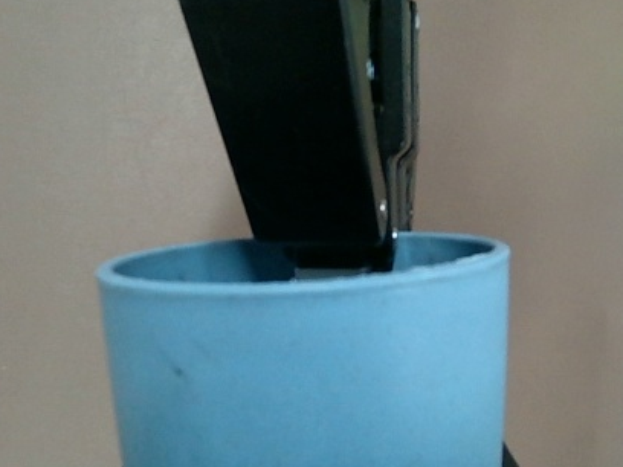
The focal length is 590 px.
Operator: Find how much deeper point (344,232) is than point (251,32) in this image.
Robot: 2.9 centimetres
